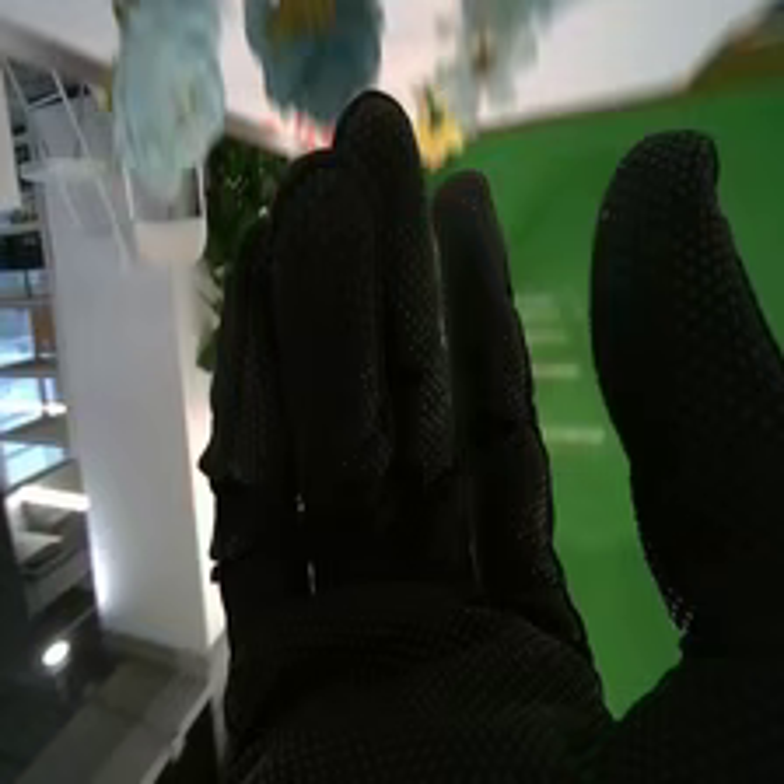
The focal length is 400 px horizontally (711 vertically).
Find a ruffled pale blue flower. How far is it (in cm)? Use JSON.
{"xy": [313, 75], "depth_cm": 13.1}
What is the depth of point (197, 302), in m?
2.55
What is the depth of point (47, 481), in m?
3.71
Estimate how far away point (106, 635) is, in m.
3.03
